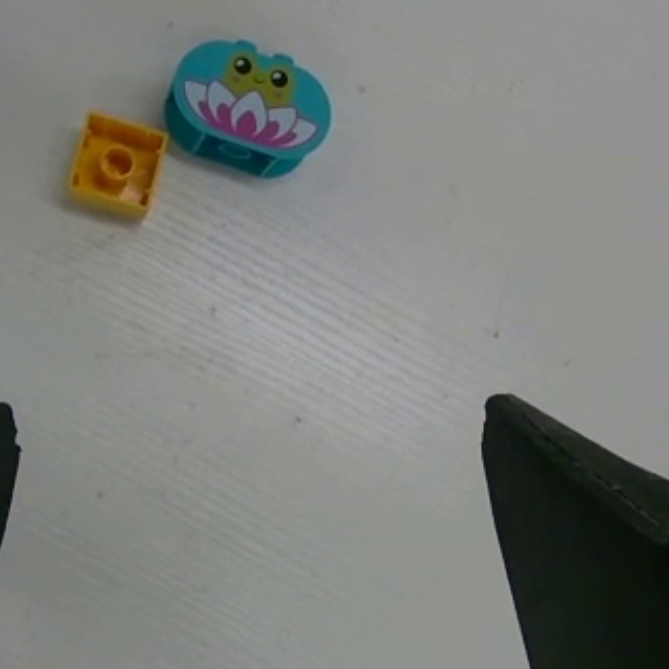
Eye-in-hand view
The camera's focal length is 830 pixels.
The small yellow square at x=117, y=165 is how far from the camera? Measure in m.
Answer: 0.321 m.
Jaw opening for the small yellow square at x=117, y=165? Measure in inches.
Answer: 1.3 in.
